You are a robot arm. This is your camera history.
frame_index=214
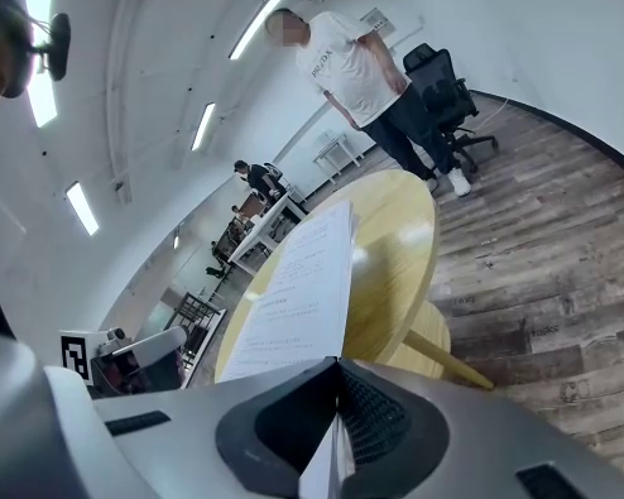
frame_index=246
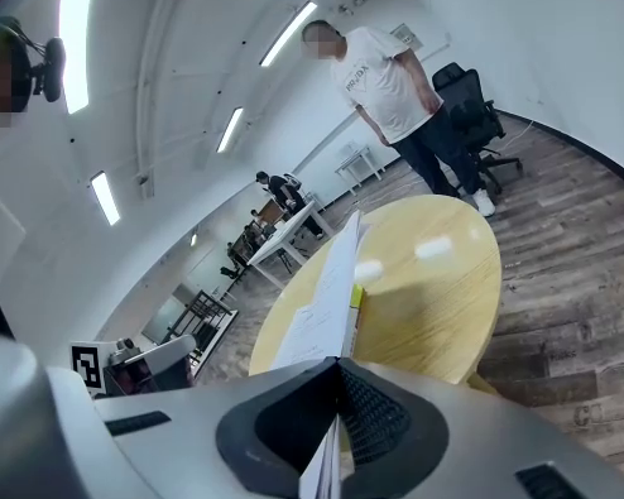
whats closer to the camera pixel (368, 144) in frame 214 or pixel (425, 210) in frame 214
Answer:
Pixel (425, 210) in frame 214.
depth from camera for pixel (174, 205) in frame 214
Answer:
~4.03 m.
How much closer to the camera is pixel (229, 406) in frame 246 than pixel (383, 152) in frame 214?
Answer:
3.15 m.
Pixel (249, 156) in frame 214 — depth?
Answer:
~4.93 m.
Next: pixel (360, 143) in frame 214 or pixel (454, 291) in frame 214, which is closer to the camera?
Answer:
Pixel (454, 291) in frame 214.
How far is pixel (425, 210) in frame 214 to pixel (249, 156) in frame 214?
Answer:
~5.66 m.
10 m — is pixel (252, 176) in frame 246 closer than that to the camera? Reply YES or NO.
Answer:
YES.
